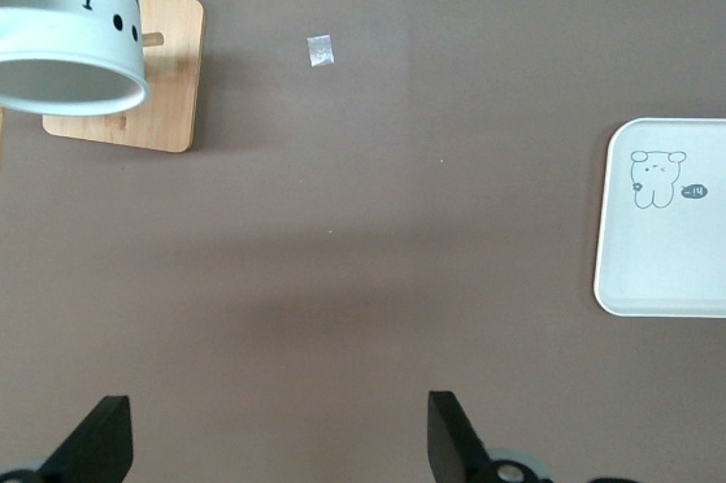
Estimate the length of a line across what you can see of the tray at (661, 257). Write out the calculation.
Physical size: about 22.1 cm
Opposite edges: (659, 118), (659, 316)
Apparent size = 316 - 118 = 198 px
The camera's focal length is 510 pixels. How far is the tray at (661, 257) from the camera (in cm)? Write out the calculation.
Distance from the camera = focal length * physical size / apparent size = 510 * 22.1 / 198 = 56.9 cm
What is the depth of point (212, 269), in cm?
56.9
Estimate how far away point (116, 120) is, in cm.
53.5
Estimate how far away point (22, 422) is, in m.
0.602
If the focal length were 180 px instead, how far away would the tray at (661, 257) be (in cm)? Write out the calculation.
Distance from the camera = focal length * physical size / apparent size = 180 * 22.1 / 198 = 20.1 cm
